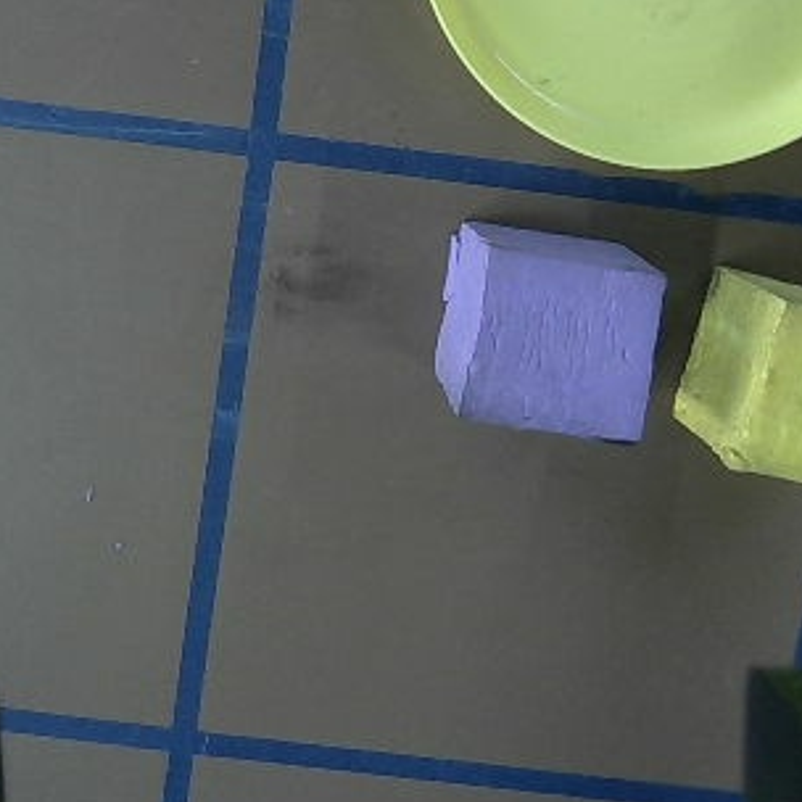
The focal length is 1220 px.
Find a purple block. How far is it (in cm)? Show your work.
Pixel: (550, 320)
Opposite edges: (534, 427), (561, 236)
Size in pixels = sqrt((561 - 534)^2 + (427 - 236)^2) = 193 px
Real size: about 6.6 cm
Distance from the camera = focal length * real size / size in pixels = 1220 * 6.6 / 193 = 41.7 cm
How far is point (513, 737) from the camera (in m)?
0.484
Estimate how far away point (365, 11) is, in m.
0.433
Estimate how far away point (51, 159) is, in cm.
44.2
